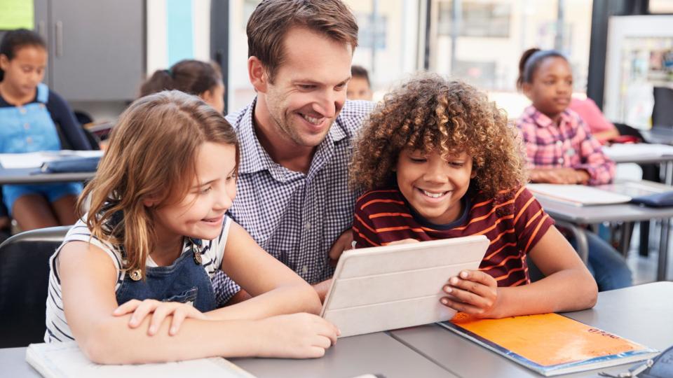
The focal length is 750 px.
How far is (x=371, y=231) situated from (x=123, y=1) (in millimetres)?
3950

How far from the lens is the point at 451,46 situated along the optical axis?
645 centimetres

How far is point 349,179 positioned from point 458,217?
289 millimetres

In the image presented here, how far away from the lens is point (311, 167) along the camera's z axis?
69.0 inches

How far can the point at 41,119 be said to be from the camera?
374 centimetres

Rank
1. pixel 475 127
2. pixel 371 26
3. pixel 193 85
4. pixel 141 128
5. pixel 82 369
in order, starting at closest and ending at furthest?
pixel 82 369
pixel 141 128
pixel 475 127
pixel 193 85
pixel 371 26

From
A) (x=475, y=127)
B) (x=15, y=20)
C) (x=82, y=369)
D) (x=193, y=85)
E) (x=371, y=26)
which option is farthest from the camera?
(x=371, y=26)

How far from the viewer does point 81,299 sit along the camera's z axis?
3.68 ft

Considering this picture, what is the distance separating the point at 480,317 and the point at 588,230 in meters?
1.86

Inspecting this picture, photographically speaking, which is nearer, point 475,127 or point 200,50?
point 475,127

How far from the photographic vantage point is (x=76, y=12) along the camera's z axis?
4.91m

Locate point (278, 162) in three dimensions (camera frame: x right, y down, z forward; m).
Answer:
(-0.14, -0.06, 1.78)

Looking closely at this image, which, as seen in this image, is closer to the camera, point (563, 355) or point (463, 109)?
point (563, 355)

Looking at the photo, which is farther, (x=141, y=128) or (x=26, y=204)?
(x=26, y=204)

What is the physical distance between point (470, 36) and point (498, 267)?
528 cm

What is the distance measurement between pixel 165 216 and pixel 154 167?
0.30 ft

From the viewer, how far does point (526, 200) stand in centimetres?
160

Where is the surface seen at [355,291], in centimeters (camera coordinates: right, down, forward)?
(3, 16, 119)

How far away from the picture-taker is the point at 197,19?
17.6ft

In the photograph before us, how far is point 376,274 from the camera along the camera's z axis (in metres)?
1.17

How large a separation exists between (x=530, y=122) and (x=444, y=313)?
84.4 inches

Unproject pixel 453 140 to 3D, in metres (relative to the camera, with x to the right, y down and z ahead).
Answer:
(0.24, -0.10, 1.53)

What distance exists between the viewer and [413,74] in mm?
1729
